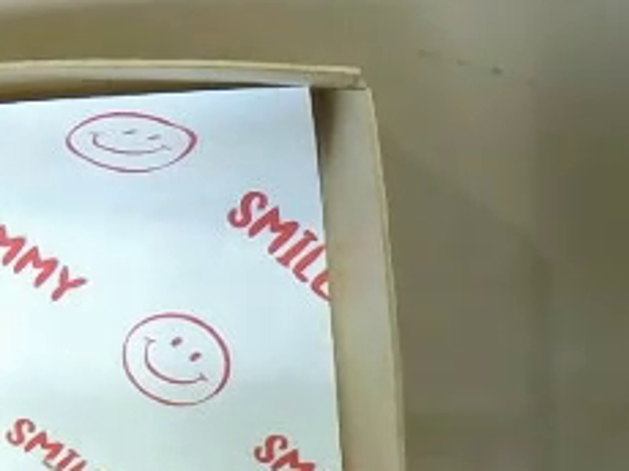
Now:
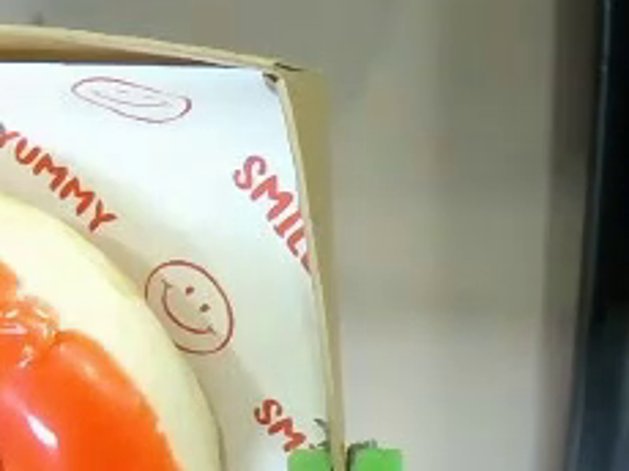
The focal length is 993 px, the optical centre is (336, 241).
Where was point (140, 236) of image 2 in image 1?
moved
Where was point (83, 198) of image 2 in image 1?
moved
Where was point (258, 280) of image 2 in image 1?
moved
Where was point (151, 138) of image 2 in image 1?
moved
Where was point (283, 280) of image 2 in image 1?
moved
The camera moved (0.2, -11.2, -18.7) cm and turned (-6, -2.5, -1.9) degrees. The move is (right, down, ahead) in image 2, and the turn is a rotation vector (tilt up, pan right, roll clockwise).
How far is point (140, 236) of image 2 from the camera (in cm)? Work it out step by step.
In image 1: it moved, so can't triangulate
Depth by eye ≈ 13.7 cm
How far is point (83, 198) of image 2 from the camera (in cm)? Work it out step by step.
In image 1: it moved, so can't triangulate
Depth by eye ≈ 13.5 cm
